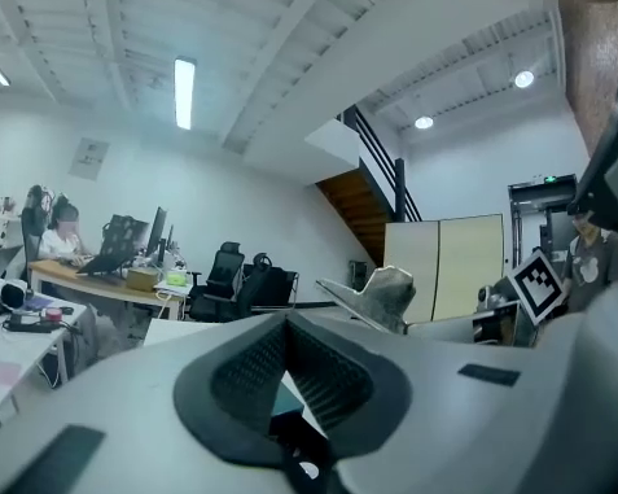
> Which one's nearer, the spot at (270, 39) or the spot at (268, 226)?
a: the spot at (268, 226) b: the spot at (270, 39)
b: the spot at (270, 39)
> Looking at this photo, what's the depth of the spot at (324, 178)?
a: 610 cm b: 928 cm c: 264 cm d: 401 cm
d: 401 cm
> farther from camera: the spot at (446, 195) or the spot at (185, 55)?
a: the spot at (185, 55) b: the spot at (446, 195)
b: the spot at (446, 195)
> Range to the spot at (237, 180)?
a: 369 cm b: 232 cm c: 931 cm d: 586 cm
a: 369 cm
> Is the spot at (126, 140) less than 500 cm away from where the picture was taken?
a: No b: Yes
b: Yes
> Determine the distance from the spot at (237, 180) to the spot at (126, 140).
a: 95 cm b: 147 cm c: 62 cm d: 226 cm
d: 226 cm
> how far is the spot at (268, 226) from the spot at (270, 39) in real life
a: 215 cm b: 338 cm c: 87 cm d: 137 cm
b: 338 cm
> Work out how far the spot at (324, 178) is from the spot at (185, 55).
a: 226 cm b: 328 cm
b: 328 cm
